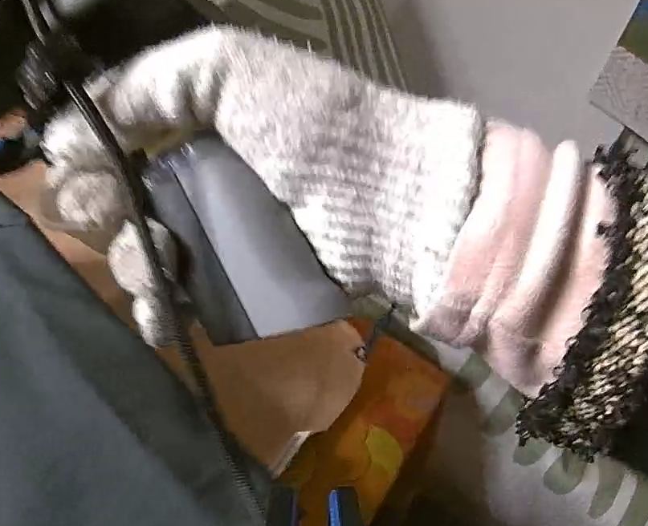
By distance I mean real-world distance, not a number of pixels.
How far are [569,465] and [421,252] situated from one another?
27.7 cm

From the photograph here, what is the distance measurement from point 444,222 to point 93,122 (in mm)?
105

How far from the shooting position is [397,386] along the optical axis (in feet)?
0.978

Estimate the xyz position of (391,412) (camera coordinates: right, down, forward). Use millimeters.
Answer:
(40, 86, 275)

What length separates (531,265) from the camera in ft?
0.452

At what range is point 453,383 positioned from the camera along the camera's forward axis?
1.209 ft

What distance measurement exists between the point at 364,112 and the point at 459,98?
1025 millimetres

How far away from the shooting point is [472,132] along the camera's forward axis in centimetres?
14.2

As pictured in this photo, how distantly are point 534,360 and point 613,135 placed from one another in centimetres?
100.5

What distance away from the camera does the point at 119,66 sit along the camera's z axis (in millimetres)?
130

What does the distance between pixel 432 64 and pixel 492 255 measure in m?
1.055

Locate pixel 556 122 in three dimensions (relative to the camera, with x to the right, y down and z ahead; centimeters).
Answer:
(50.7, -33.5, 97.8)

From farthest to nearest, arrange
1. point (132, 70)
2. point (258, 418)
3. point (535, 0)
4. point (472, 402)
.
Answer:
1. point (535, 0)
2. point (472, 402)
3. point (258, 418)
4. point (132, 70)

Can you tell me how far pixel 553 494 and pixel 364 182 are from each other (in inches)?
12.18

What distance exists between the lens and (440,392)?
0.318 m

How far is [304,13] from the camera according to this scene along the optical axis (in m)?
0.581

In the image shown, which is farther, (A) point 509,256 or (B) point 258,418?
(B) point 258,418

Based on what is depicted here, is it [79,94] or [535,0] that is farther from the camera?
[535,0]

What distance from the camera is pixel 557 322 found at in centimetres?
14.1

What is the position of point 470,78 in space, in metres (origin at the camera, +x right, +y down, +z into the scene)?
(0.327, -0.434, 1.039)

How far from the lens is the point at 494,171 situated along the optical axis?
140 millimetres

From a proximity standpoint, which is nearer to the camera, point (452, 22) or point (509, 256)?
point (509, 256)

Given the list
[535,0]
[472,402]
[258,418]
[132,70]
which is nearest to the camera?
[132,70]
